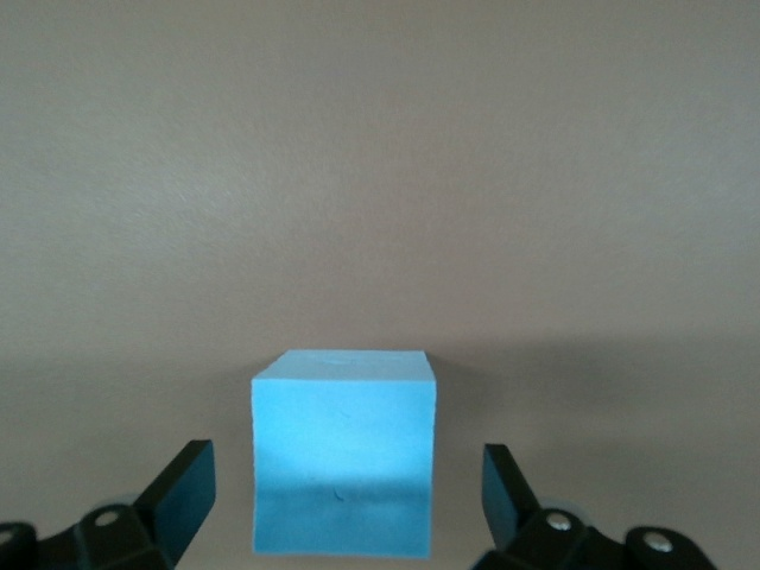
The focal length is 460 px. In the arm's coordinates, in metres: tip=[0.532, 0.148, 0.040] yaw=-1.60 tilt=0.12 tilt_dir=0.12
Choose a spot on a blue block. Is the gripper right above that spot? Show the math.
Blue block: at (342, 464)
Spot straight below the gripper: (352, 454)
Error right in the image ≈ -0.002 m
Error up in the image ≈ 0.003 m
Image right, in the arm's axes = (cos(yaw), sin(yaw)) = (cos(-1.60), sin(-1.60)) = (-0.029, -1.000)
Image up, in the arm's axes = (-sin(yaw), cos(yaw)) = (1.000, -0.029)
Move = error right * image right + error up * image up = -0.002 * (-0.029, -1.000) + 0.003 * (1.000, -0.029) = (0.003, 0.002) m
Target = tip + move = (0.532, 0.148) + (0.003, 0.002) = (0.535, 0.150) m
Length of the move = sqrt(0.003^2 + 0.002^2) = 0.004 m
Lined up (within 0.02 m)? 0.004 < 0.02, so yes
